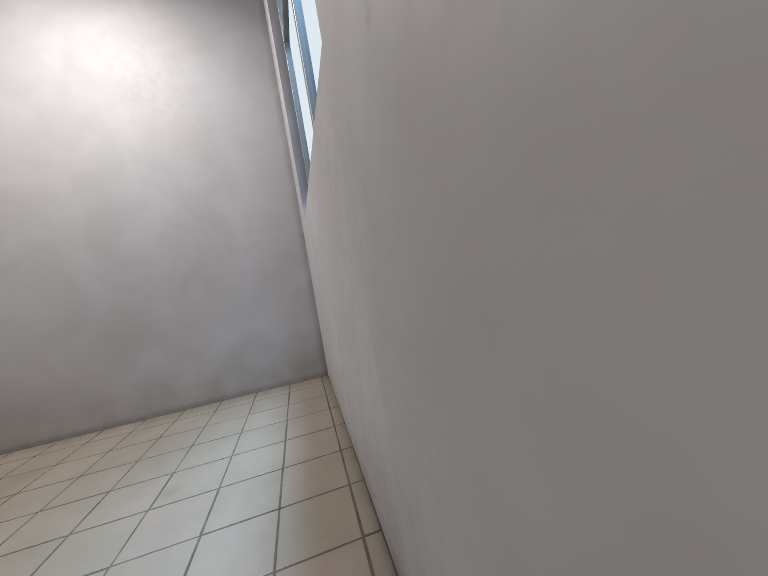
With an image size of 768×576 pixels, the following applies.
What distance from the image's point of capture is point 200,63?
1839 mm

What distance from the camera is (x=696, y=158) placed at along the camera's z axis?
7.3 cm

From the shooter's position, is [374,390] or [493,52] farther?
[374,390]

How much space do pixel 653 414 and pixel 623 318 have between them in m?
0.029

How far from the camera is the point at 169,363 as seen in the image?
70.55 inches

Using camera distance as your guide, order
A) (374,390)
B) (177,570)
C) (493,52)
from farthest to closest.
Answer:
(177,570) > (374,390) > (493,52)

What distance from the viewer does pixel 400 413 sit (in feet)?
1.248

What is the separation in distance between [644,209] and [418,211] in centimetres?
15.5

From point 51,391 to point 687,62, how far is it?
2500 millimetres

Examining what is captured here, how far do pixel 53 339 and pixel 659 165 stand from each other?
2.437 m

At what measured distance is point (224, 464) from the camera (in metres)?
1.138

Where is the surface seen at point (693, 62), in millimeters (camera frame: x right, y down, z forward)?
(71, -51, 70)

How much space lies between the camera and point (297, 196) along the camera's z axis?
6.430ft

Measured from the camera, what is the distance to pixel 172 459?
1.241 m

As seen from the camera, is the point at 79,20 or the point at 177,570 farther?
the point at 79,20

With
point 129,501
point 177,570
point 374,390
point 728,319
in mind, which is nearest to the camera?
point 728,319

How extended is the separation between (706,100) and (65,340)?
95.22 inches

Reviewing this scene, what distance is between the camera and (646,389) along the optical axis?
0.303 feet

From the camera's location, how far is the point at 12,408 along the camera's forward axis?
1.601 metres

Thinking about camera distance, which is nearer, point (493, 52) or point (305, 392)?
point (493, 52)

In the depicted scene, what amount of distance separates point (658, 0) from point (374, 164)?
25.5 cm

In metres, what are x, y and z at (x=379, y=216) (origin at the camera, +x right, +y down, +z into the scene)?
(-0.005, -0.075, 0.325)

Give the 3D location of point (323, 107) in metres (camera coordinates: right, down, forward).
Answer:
(-0.105, -0.313, 0.534)
